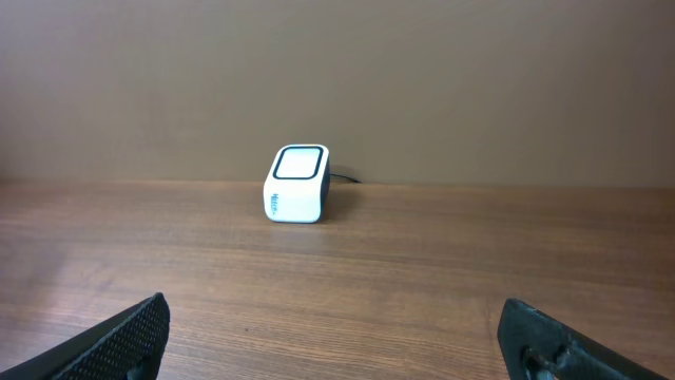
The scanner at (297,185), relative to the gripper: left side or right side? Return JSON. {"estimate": "left"}
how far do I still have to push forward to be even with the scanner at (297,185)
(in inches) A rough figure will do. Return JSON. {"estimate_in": 16}
